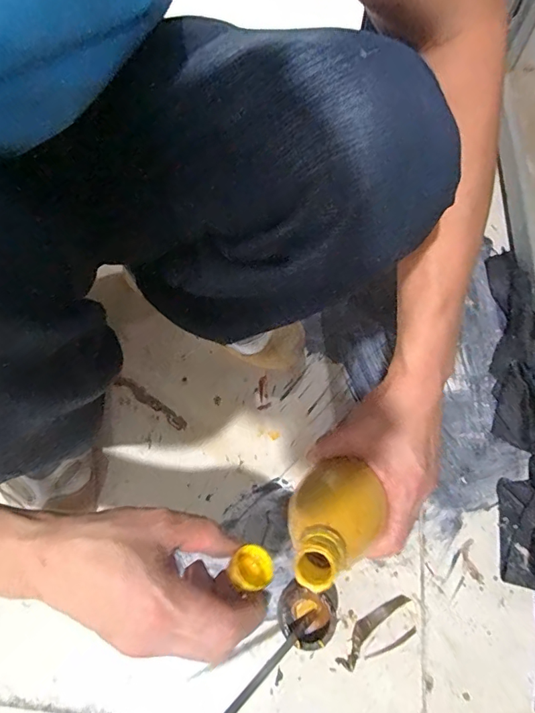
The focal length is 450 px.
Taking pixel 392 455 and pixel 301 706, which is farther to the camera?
pixel 301 706

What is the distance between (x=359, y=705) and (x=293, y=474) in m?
0.234

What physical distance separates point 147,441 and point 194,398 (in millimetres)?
78

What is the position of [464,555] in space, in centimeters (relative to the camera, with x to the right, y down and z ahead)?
(22.3, 22.6, 50.8)

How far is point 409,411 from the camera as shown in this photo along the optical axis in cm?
35.8

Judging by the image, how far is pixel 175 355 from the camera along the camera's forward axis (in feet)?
1.977

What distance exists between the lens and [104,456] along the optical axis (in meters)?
0.542

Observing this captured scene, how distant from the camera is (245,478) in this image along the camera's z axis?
1.771 ft

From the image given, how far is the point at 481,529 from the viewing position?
52.0 cm

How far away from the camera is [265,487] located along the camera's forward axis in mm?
534

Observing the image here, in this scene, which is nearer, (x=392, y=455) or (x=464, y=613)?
(x=392, y=455)

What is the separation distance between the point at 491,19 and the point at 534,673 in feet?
1.913

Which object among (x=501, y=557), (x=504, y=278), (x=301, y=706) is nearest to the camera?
(x=301, y=706)

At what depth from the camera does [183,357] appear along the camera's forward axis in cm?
60.2

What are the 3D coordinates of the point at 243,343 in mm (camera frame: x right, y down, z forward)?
(-31, -16, 565)

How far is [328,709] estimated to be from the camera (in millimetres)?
446

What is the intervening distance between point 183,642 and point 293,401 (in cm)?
35.2

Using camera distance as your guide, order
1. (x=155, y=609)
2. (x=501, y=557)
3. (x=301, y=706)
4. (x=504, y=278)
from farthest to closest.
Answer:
(x=504, y=278) > (x=501, y=557) > (x=301, y=706) > (x=155, y=609)

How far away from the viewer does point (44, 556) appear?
0.269 metres

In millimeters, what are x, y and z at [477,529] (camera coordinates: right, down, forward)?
(244, 200, 520)

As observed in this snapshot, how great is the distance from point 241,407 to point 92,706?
0.339 metres

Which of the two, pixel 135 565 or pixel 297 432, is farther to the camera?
pixel 297 432

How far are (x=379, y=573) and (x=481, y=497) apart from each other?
0.155m
